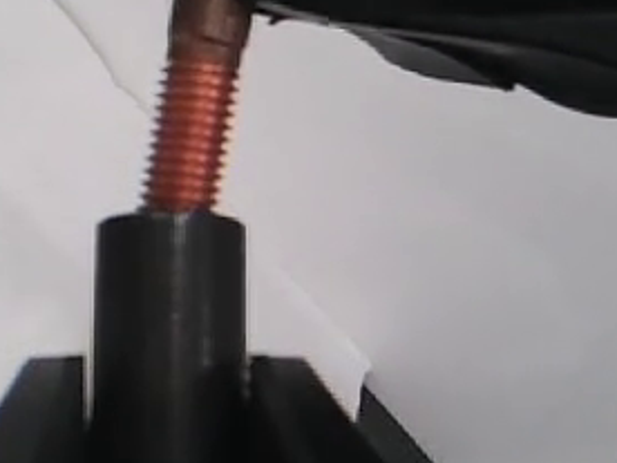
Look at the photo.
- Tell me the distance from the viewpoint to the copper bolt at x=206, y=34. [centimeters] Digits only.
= 12
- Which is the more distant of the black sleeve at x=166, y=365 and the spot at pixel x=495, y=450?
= spot at pixel x=495, y=450
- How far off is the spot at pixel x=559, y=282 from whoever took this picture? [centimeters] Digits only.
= 68
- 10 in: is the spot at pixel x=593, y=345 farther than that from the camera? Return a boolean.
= True
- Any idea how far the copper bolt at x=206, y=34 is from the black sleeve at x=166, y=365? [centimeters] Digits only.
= 4
